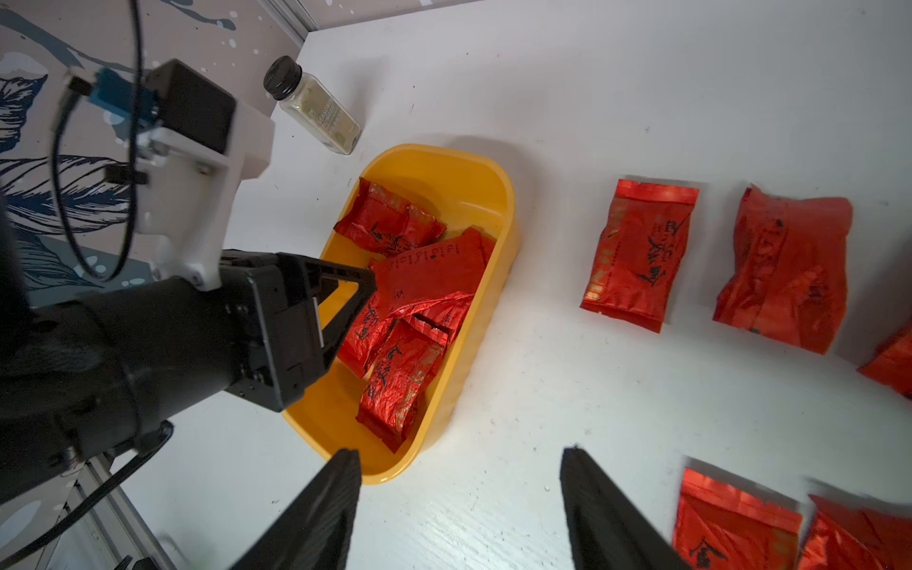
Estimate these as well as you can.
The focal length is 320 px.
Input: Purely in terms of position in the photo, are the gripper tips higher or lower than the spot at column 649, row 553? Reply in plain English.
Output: The gripper tips are higher in the photo.
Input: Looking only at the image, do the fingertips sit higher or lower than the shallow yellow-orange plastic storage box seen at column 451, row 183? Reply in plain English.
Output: In the image, the fingertips appear lower than the shallow yellow-orange plastic storage box seen at column 451, row 183.
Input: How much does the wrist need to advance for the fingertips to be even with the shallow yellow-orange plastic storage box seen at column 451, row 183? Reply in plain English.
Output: In the pointing direction, the distance still to close between the jaws and the shallow yellow-orange plastic storage box seen at column 451, row 183 is 9.6 inches.
